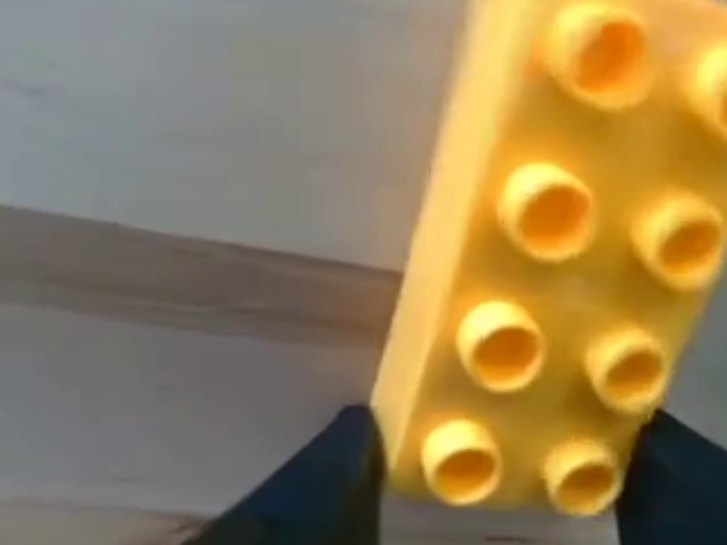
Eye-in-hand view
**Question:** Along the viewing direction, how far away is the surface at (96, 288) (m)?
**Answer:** 0.086 meters from the camera.

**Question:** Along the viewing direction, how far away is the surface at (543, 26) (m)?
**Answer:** 0.071 meters from the camera.

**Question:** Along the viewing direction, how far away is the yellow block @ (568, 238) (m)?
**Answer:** 0.076 meters from the camera.

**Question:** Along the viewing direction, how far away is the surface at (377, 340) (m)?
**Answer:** 0.093 meters from the camera.

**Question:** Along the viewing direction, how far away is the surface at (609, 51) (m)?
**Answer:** 0.072 meters from the camera.

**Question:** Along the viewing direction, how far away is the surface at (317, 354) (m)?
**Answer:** 0.092 meters from the camera.

